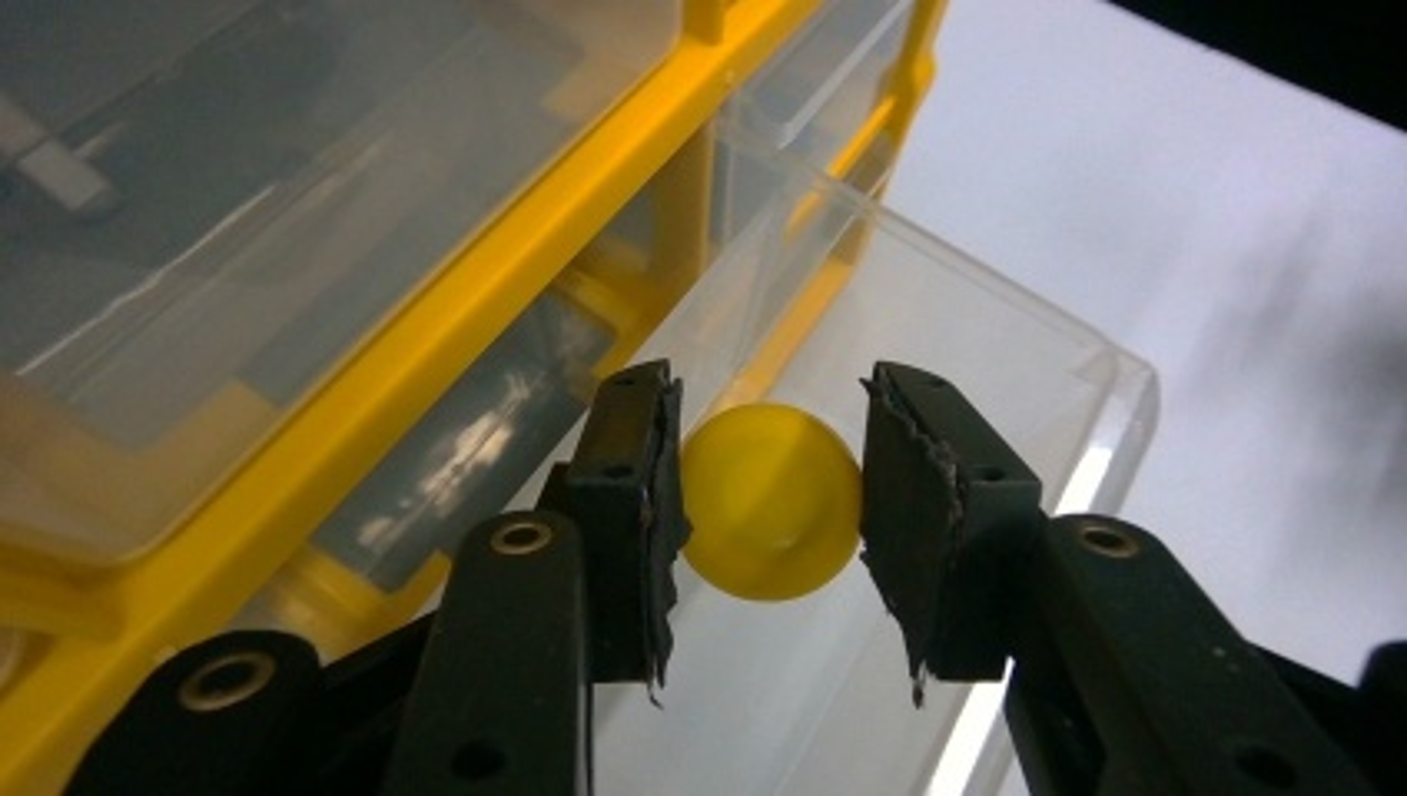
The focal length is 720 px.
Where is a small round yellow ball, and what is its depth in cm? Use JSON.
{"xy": [771, 502], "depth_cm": 8.6}
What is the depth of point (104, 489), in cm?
7.6
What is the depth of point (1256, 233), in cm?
39.2
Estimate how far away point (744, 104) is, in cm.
14.1
